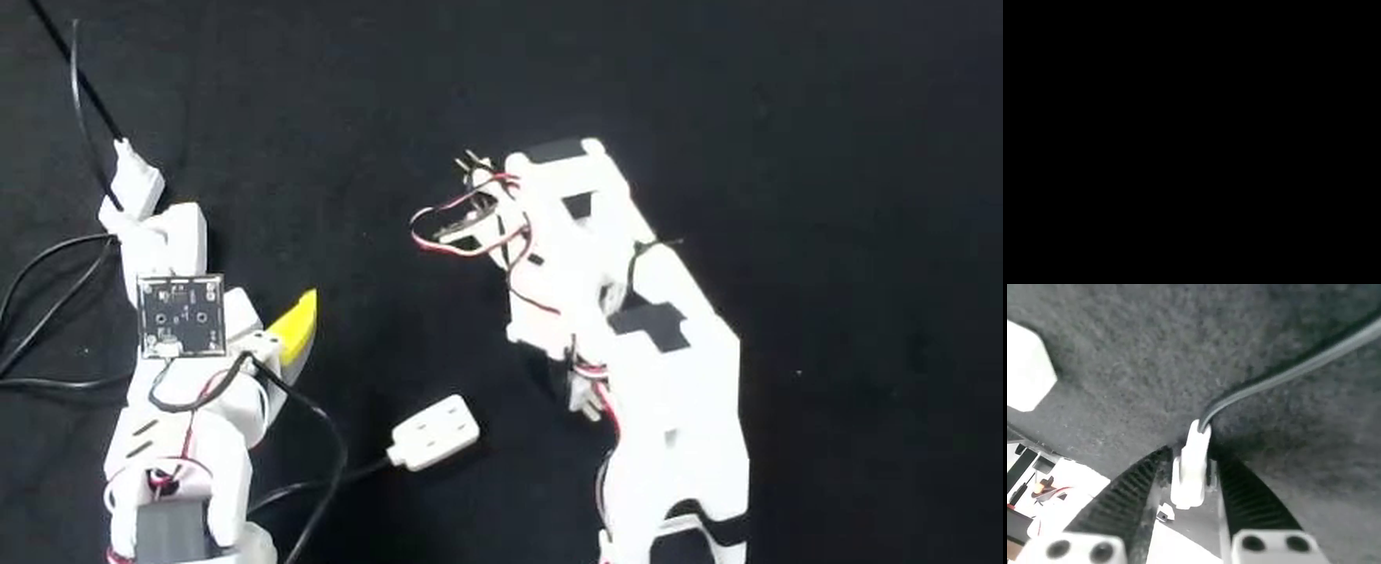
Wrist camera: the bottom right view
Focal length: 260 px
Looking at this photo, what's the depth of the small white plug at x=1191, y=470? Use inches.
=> Approximately 4.6 in
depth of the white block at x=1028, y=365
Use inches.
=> Approximately 4.1 in
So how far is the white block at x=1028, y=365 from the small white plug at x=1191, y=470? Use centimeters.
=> Approximately 7.8 cm
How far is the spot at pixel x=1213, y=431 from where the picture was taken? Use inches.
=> Approximately 4.2 in
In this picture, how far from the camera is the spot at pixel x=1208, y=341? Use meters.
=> Approximately 0.072 m
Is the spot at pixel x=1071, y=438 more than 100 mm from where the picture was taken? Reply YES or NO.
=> YES
